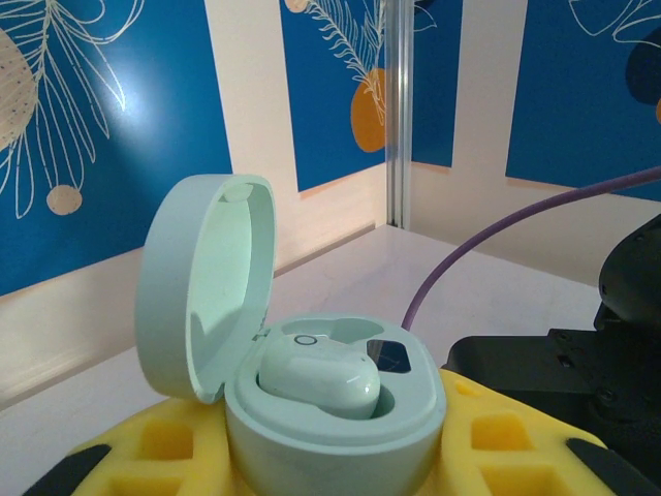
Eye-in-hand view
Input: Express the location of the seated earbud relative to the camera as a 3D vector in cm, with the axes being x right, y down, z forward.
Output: (-0.2, 2.0, 6.6)
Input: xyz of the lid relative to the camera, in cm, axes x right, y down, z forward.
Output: (-2.5, 0.0, 8.2)
